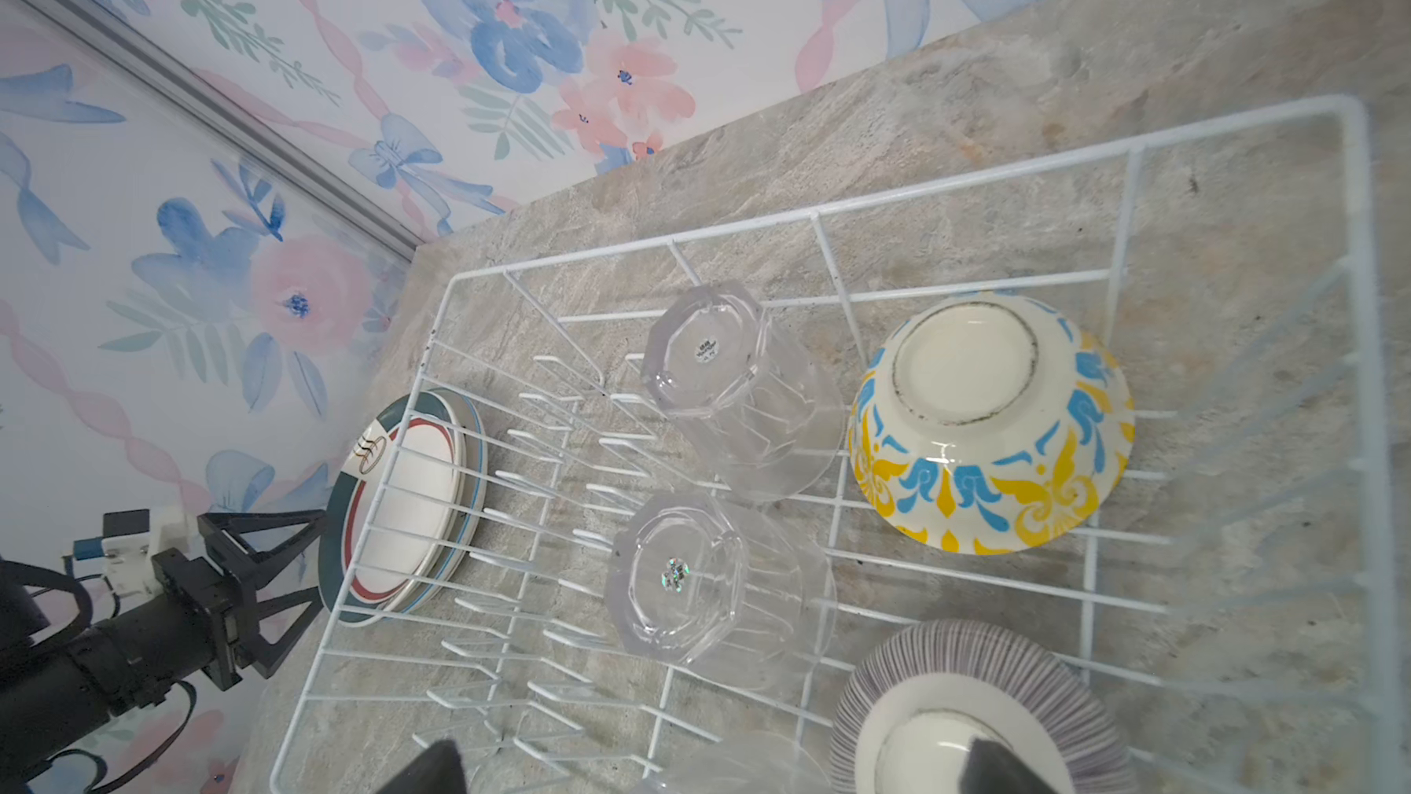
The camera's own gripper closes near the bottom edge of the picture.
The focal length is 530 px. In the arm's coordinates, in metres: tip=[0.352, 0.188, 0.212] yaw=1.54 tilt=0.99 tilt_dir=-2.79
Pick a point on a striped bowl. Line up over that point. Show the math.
Striped bowl: at (964, 650)
Where the gripper would land: (877, 744)
Offset right in the image ≈ 0.033 m
Offset up in the image ≈ 0.029 m
Image right, in the arm's axes = (cos(yaw), sin(yaw)) = (cos(1.54), sin(1.54)) = (0.031, 1.000)
Image up, in the arm's axes = (-sin(yaw), cos(yaw)) = (-1.000, 0.031)
Move = offset right × image right + offset up × image up = 0.033 × (0.031, 1.000) + 0.029 × (-1.000, 0.031) = (-0.028, 0.034) m
Goal = tip + move = (0.352, 0.188) + (-0.028, 0.034) = (0.324, 0.222) m
Distance to move = √((-0.028)² + 0.034²) = 0.044 m
Already lined up (within 0.02 m)? 0.044 ≥ 0.02, so no
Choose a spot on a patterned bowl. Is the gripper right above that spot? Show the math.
Patterned bowl: at (993, 453)
Where the gripper would land: (877, 744)
Offset right in the image ≈ 0.057 m
Offset up in the image ≈ 0.094 m
Image right, in the arm's axes = (cos(yaw), sin(yaw)) = (cos(1.54), sin(1.54)) = (0.031, 1.000)
Image up, in the arm's axes = (-sin(yaw), cos(yaw)) = (-1.000, 0.031)
Move = offset right × image right + offset up × image up = 0.057 × (0.031, 1.000) + 0.094 × (-1.000, 0.031) = (-0.092, 0.060) m
Goal = tip + move = (0.352, 0.188) + (-0.092, 0.060) = (0.260, 0.248) m
Distance to move = √((-0.092)² + 0.060²) = 0.110 m
Lined up (within 0.02 m)? 0.110 ≥ 0.02, so no
